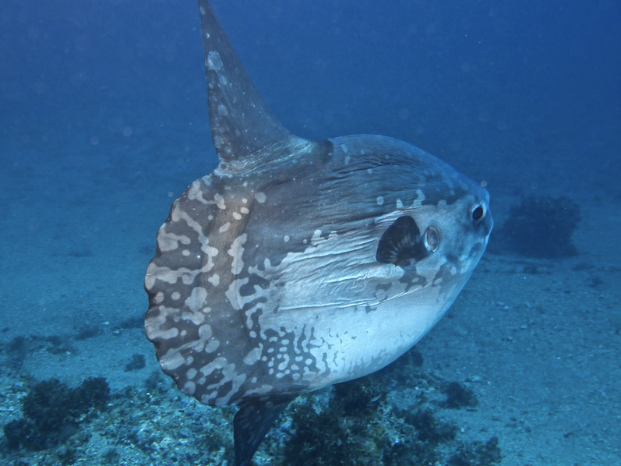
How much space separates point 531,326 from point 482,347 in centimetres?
127

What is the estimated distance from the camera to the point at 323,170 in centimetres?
244

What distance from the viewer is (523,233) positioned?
13.2m

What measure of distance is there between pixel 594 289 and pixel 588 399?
15.4ft

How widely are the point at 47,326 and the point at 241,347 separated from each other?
703cm

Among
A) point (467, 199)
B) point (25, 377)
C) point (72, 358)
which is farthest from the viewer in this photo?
point (72, 358)

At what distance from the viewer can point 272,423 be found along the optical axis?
249cm

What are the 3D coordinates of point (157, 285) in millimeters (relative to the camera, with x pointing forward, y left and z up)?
(2167, 852, -292)

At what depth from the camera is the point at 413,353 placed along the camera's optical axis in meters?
6.66

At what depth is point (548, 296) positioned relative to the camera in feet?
28.8

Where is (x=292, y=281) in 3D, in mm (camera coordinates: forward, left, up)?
(2371, 109, -293)

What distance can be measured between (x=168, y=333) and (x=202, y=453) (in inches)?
90.4

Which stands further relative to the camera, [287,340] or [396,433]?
[396,433]

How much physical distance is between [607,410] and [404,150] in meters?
5.04

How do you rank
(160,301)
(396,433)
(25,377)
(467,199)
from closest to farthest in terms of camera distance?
(160,301)
(467,199)
(396,433)
(25,377)

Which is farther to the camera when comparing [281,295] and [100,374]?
[100,374]

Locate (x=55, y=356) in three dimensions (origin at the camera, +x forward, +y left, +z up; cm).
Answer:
(654, 430, -208)

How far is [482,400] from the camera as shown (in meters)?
5.63

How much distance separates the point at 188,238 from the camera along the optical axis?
86.6 inches

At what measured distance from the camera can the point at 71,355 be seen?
6.56 metres

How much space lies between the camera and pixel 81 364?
6.28 m

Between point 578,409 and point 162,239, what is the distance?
230 inches

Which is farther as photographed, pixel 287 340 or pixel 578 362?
pixel 578 362
